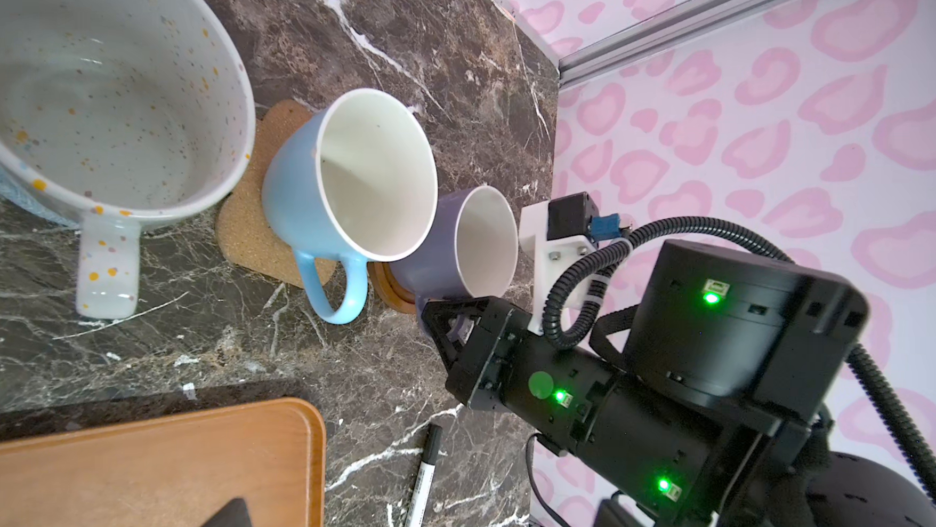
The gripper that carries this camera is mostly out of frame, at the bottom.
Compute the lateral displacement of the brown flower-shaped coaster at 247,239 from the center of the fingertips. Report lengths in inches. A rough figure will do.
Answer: left: 5 inches
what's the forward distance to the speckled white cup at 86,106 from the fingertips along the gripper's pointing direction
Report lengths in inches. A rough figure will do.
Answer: 6 inches
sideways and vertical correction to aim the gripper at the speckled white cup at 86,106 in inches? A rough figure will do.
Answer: left: 7 inches, up: 4 inches
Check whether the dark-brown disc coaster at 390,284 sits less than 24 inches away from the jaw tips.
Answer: yes
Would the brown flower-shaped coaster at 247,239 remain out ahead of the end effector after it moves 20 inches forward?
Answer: no
